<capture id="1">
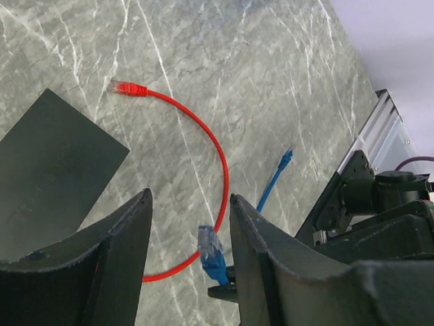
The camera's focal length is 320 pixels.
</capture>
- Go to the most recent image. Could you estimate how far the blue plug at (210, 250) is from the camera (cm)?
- about 15.6 cm
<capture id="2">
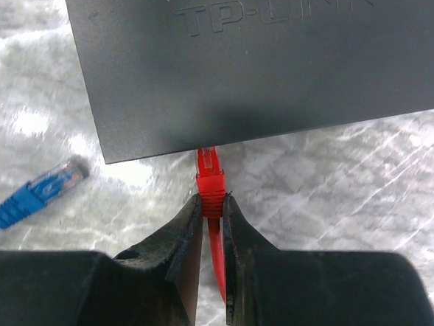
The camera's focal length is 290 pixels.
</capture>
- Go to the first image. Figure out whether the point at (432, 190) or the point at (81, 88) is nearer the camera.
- the point at (81, 88)
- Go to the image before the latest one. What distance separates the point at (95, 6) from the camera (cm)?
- about 35.0 cm
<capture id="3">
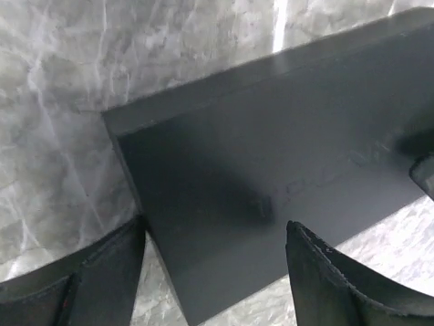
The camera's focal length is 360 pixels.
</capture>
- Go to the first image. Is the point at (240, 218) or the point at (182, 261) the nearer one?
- the point at (240, 218)
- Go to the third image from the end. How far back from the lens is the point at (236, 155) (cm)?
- about 45.2 cm
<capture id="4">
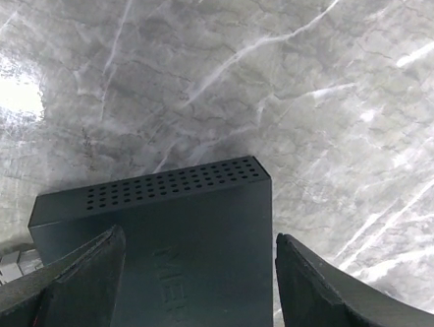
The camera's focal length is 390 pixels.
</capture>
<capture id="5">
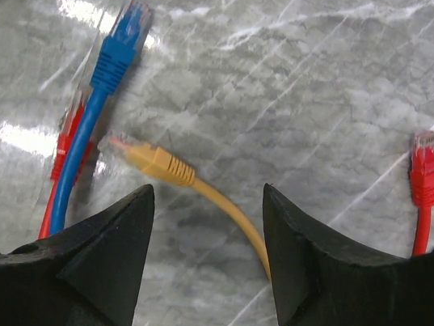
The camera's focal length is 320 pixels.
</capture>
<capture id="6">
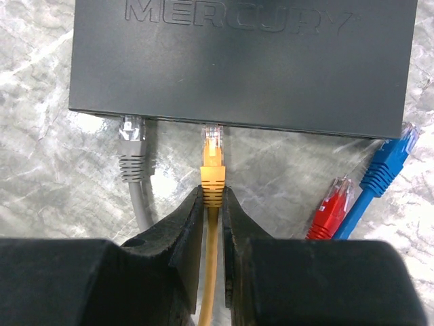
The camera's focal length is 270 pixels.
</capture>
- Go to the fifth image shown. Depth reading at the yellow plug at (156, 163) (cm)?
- about 14.6 cm
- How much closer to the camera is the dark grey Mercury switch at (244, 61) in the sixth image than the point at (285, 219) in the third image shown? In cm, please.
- 3.0 cm
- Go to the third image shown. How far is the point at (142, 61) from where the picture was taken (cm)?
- about 12.6 cm
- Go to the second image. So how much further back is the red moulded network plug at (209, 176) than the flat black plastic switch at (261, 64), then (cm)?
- about 2.2 cm
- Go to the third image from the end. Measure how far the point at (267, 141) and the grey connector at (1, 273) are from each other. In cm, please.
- about 13.2 cm
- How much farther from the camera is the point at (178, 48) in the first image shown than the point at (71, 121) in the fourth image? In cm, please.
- 25.3 cm
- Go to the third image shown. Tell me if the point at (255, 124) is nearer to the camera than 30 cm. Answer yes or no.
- yes
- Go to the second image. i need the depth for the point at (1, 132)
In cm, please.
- about 14.4 cm
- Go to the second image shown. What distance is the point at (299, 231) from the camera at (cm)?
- about 15.6 cm
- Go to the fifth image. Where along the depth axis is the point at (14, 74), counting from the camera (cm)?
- about 14.4 cm
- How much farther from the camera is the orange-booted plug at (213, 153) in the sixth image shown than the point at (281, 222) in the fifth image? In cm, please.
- 3.9 cm
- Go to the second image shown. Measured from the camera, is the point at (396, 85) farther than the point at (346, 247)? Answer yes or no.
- no
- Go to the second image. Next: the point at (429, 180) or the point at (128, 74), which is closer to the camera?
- the point at (128, 74)
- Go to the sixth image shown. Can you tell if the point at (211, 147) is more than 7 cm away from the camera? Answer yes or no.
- yes
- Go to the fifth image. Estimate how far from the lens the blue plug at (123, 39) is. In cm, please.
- about 13.5 cm
